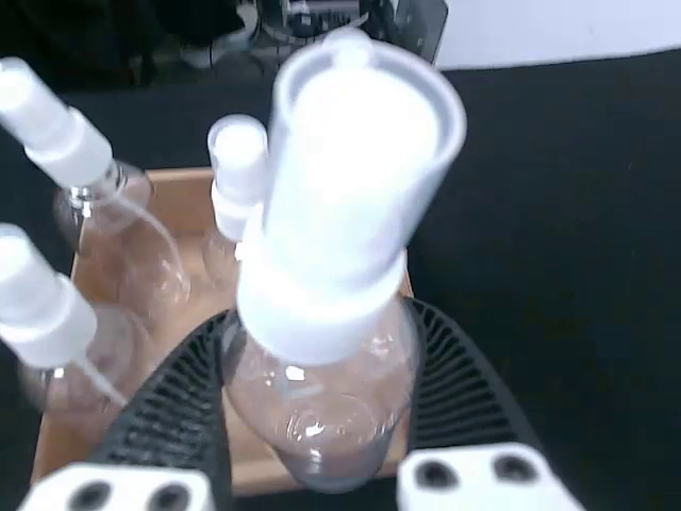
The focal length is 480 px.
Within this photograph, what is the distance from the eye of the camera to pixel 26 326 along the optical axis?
0.131m

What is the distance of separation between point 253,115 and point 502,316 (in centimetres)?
21.9

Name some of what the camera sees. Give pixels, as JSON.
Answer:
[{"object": "clear bottle", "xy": [320, 409]}]

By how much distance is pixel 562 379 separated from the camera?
0.259 m

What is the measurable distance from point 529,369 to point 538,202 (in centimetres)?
11.5

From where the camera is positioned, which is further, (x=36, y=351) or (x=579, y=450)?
(x=579, y=450)

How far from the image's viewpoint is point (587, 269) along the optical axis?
0.296 metres

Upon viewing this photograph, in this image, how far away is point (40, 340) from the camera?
13.4 cm

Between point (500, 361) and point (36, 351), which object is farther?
point (500, 361)

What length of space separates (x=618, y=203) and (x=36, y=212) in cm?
38.4

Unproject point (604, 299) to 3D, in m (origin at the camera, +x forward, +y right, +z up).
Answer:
(0.287, 0.160, -0.029)

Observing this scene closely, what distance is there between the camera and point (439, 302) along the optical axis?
0.276 meters

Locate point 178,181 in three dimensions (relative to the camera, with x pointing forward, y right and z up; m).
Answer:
(0.250, -0.081, 0.035)

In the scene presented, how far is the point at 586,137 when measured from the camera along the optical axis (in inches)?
13.86

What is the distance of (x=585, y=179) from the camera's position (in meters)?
0.332

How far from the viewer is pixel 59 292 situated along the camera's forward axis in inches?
5.29

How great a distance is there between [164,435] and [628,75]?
17.39 inches
